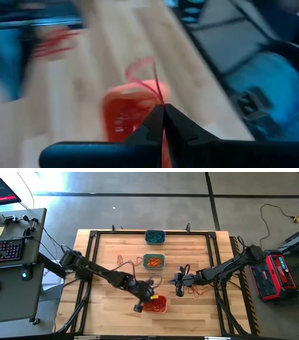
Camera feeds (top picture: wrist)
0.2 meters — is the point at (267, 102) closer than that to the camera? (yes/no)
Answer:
No
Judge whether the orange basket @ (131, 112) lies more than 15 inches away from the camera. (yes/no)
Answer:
No
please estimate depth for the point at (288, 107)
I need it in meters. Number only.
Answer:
0.38
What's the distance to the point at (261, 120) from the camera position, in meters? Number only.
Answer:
0.25
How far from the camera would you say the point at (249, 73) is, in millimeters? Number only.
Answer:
434
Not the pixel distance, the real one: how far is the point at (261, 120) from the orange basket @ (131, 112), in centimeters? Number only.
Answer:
22
